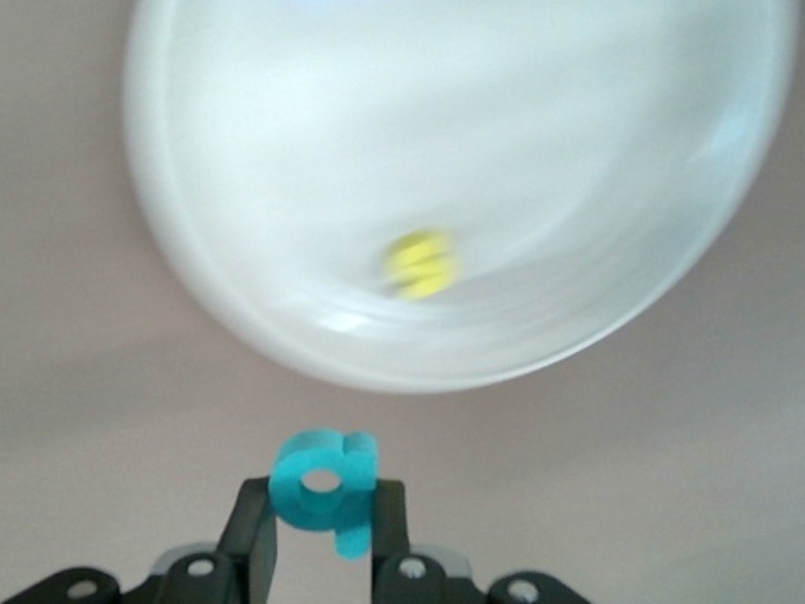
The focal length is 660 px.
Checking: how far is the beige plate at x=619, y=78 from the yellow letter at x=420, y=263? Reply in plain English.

The actual distance between the beige plate at x=619, y=78 and the yellow letter at x=420, y=263 is close to 9.3 cm.

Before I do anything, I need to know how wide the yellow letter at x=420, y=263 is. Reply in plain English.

The width across the yellow letter at x=420, y=263 works out to 2.7 cm.

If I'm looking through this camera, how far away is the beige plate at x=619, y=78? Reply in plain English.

The camera sees the beige plate at x=619, y=78 at a depth of 22.1 cm.

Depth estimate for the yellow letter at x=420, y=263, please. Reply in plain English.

Looking through the camera, the yellow letter at x=420, y=263 is about 24.1 cm away.

